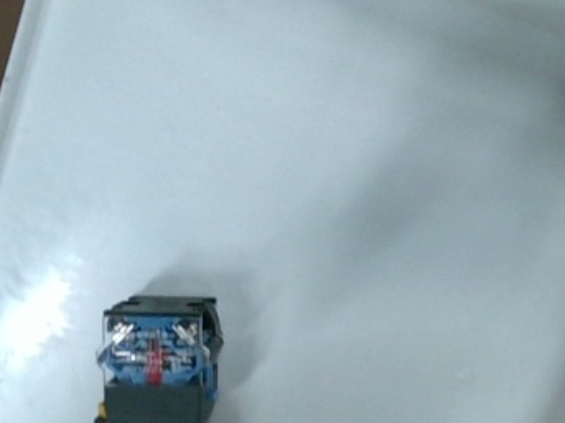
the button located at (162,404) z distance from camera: 22 cm
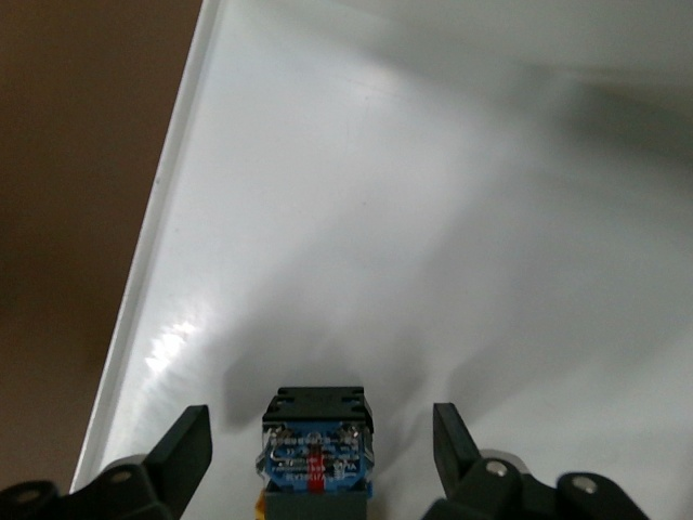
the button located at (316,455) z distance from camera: 14 cm
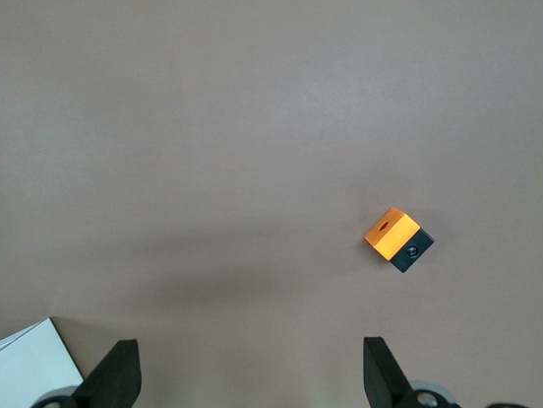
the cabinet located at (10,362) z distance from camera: 57 cm
